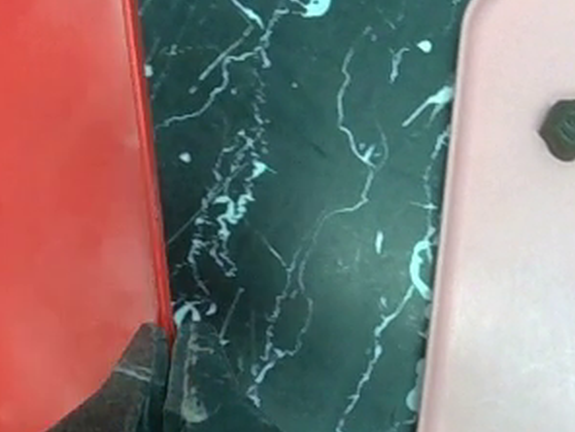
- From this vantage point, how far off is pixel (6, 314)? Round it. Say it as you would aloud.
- Eighteen centimetres
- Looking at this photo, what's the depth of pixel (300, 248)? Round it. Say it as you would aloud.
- Forty centimetres
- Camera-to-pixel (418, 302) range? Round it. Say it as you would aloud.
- Forty centimetres
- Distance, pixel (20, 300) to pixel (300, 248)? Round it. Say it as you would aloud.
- Twenty-three centimetres
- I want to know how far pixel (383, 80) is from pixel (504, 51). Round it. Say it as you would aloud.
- Six centimetres
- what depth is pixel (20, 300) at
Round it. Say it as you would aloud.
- Eighteen centimetres
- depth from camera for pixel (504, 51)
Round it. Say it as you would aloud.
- Forty centimetres
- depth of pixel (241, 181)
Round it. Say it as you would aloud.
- Forty-one centimetres
